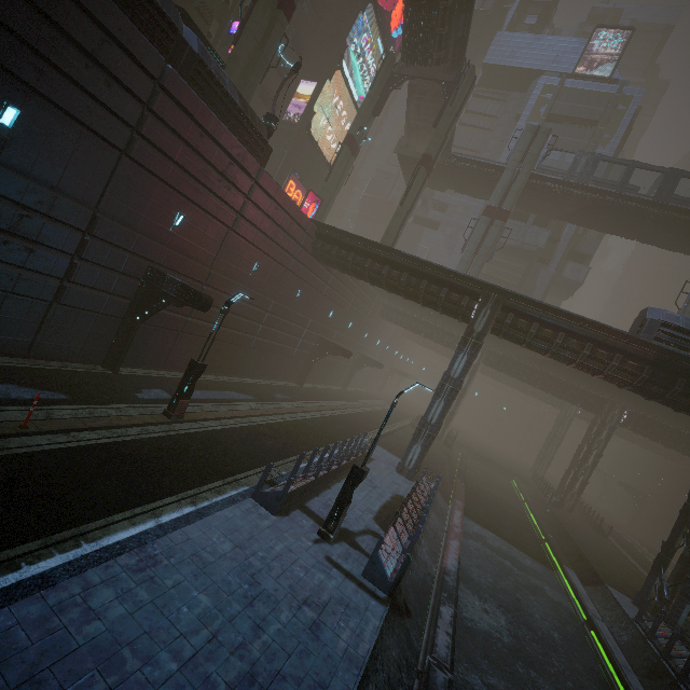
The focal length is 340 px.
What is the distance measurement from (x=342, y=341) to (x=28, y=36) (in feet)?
98.6

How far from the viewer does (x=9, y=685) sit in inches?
174

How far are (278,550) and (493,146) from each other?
5728 cm

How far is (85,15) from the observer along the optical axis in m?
10.3

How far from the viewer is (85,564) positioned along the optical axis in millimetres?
6395

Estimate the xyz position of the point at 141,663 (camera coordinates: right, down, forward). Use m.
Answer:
(-3.14, 4.92, 5.33)

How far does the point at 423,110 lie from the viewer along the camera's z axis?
3272cm

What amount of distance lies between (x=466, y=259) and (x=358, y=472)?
2576 cm

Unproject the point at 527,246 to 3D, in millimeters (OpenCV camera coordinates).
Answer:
(21055, -11366, 39750)

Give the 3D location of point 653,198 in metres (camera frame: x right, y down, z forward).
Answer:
(25.31, -11.97, 28.27)

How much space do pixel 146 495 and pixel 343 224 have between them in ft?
208

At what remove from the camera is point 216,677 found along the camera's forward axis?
18.5 feet

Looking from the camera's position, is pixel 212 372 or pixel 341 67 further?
pixel 341 67

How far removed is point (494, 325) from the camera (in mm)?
20047

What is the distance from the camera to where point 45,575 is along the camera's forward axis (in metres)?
5.89

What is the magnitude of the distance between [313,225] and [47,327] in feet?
52.6

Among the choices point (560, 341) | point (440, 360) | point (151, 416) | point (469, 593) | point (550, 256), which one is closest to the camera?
point (151, 416)

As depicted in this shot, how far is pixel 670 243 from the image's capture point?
1211 inches

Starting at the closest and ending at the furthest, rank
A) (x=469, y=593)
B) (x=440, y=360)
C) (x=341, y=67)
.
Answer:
(x=469, y=593)
(x=341, y=67)
(x=440, y=360)

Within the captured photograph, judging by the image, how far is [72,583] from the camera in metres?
5.96

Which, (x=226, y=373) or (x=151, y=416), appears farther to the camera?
(x=226, y=373)

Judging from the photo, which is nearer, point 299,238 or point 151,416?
point 151,416

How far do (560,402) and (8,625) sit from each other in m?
55.3
